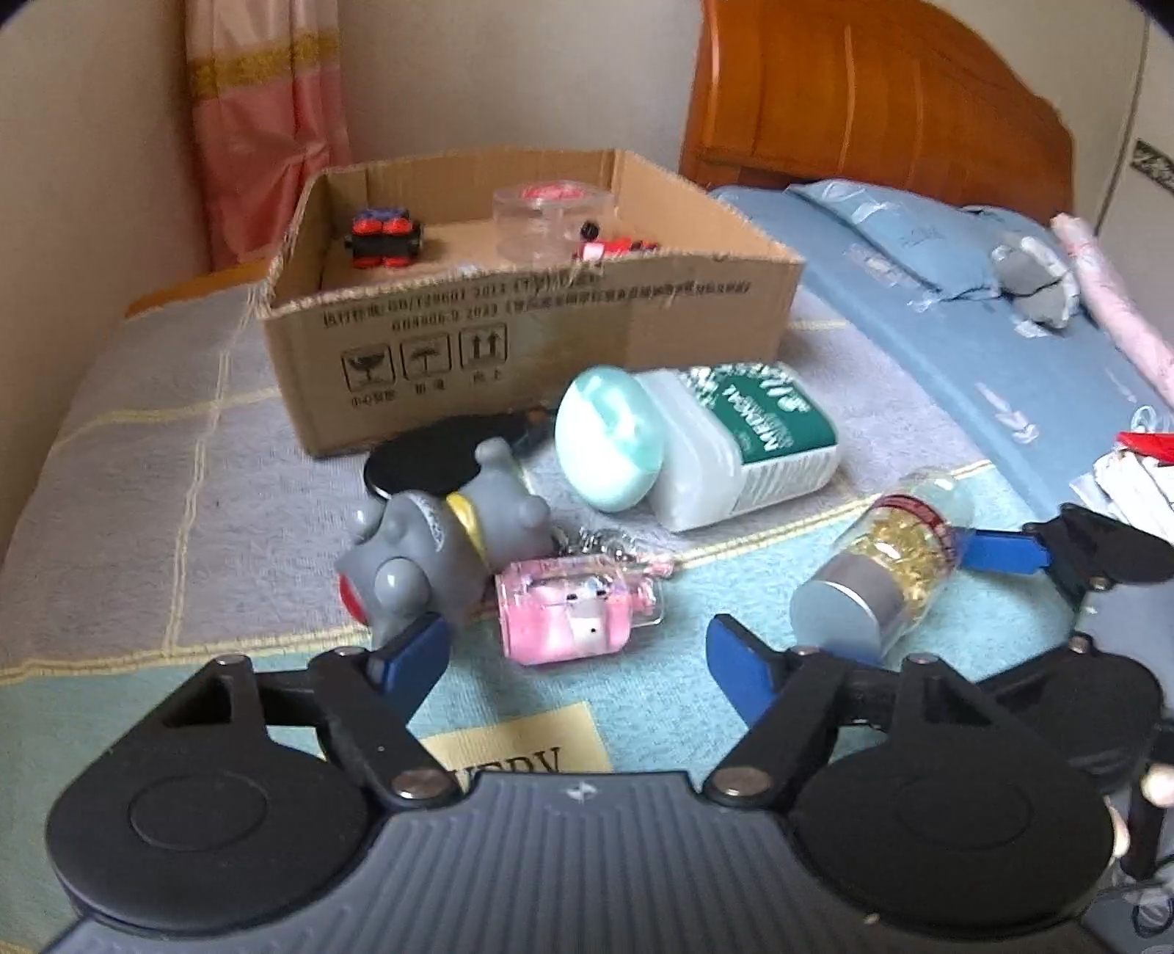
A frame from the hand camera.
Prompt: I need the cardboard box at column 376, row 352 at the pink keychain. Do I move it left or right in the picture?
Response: Right.

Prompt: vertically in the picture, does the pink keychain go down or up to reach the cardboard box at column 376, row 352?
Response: Up.

